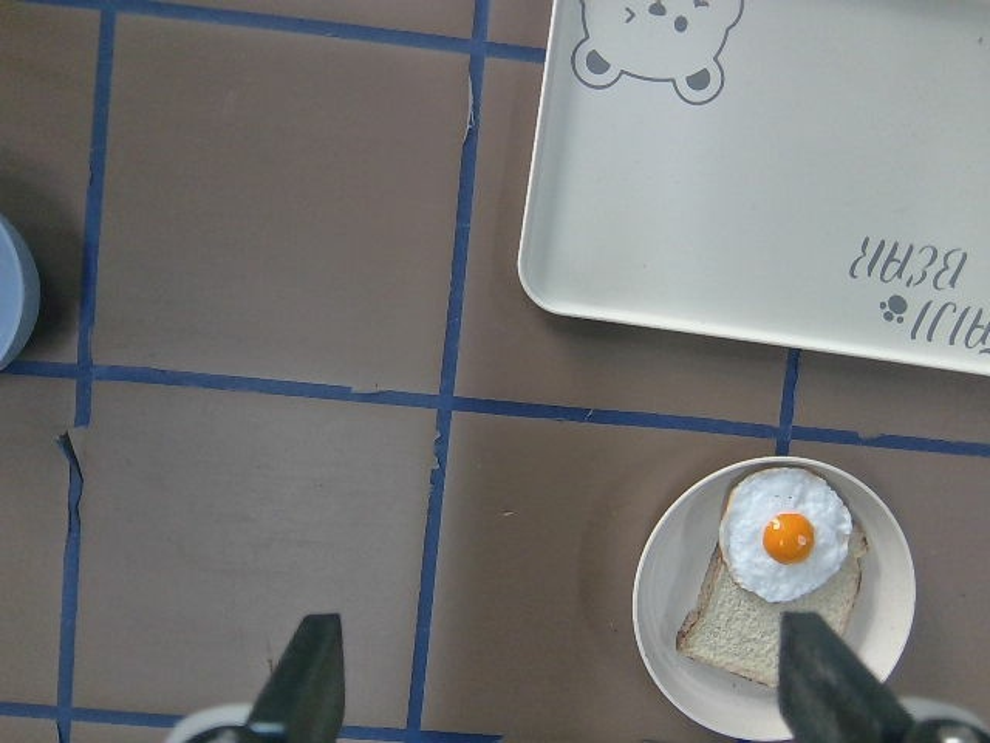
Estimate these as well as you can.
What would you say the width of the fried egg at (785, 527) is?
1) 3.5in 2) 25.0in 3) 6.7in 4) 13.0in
1) 3.5in
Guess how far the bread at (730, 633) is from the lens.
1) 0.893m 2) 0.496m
2) 0.496m
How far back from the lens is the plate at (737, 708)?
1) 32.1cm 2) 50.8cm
2) 50.8cm
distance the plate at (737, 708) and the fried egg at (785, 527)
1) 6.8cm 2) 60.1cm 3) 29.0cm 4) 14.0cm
4) 14.0cm
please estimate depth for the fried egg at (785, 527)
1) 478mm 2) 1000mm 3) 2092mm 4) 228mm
1) 478mm
